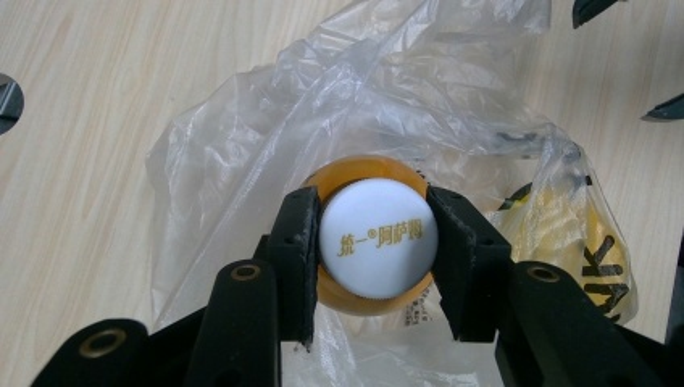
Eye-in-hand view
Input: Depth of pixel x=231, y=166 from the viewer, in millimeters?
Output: Pixel x=231, y=166 sits about 218 millimeters away.
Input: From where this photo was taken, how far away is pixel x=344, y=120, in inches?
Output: Roughly 7.2 inches.
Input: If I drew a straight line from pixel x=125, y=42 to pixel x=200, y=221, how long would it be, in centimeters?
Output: I'd say 16.4 centimeters.
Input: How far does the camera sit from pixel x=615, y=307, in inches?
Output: Its depth is about 7.5 inches.
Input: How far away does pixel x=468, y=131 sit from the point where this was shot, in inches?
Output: Maybe 8.7 inches.
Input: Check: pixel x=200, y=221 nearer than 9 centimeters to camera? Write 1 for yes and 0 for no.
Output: 0
